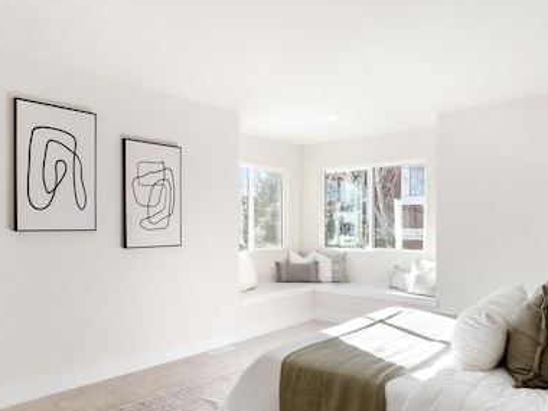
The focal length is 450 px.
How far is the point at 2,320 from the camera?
272 cm

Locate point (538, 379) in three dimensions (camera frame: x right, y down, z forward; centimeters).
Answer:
(111, 75, 205)

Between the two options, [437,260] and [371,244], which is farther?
[371,244]

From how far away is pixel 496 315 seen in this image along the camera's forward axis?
2278 millimetres

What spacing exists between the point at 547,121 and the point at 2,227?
14.8ft

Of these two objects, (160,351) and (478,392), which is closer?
(478,392)

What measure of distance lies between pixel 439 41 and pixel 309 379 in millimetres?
2249

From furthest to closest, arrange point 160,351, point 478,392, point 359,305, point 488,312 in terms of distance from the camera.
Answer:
point 359,305, point 160,351, point 488,312, point 478,392

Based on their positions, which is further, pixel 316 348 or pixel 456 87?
pixel 456 87

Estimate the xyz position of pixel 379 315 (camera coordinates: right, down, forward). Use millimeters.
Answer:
(781, 835, 3487)

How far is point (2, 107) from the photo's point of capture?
2794mm

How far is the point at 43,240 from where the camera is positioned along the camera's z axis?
2966mm

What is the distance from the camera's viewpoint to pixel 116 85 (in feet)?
11.5

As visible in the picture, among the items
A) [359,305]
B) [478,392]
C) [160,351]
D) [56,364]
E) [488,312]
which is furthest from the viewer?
[359,305]

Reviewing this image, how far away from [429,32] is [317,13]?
77 cm

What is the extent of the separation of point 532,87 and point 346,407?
327 centimetres

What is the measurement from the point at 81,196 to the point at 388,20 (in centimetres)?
232

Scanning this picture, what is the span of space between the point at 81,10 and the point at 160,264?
2118 mm

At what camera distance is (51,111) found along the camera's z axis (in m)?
3.02

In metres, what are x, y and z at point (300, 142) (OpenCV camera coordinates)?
(0.34, -0.87, 6.42)

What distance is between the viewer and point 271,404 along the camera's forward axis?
2.44 meters

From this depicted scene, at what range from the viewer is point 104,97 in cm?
342

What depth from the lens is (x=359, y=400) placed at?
212cm
